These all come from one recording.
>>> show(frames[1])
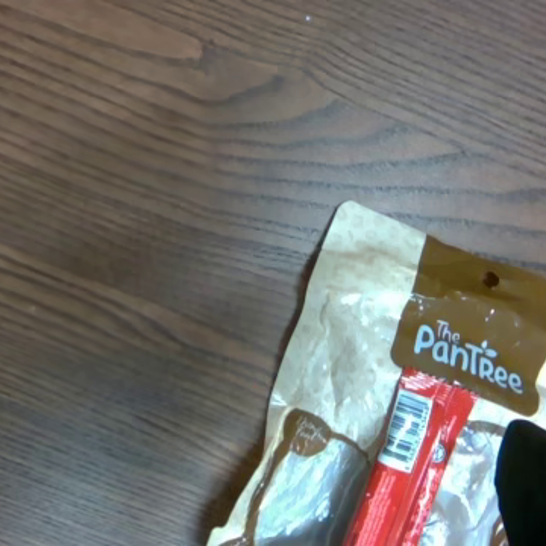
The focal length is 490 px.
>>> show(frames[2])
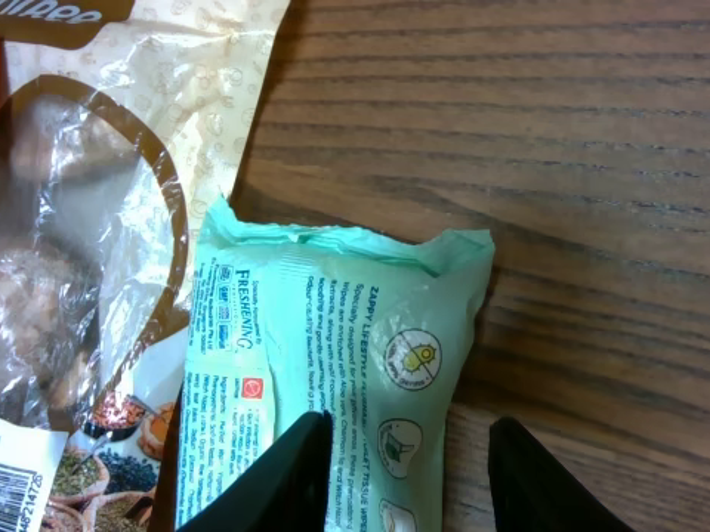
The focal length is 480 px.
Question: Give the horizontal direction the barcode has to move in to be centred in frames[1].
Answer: left

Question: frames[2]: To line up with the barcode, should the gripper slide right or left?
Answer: left

